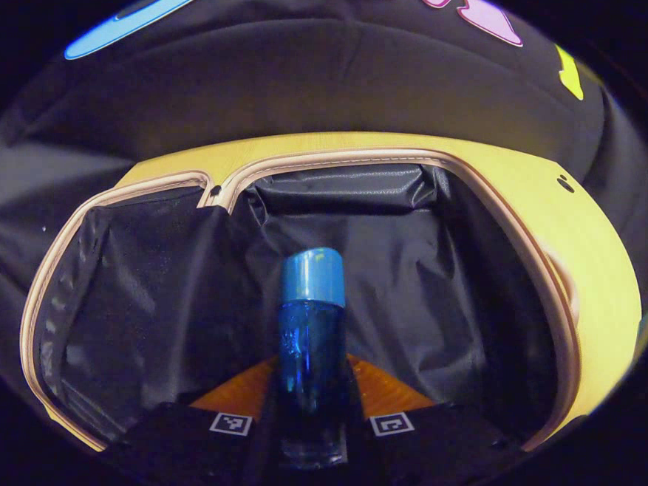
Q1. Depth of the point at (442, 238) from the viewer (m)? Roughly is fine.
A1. 0.21 meters

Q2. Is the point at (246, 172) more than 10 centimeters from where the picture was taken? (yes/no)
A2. Yes

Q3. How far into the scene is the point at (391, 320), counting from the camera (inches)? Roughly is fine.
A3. 7 inches

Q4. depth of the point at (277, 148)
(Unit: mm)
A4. 352 millimeters

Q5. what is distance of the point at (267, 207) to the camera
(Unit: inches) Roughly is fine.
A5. 9 inches

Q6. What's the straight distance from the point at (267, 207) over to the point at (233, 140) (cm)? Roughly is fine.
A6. 25 centimeters

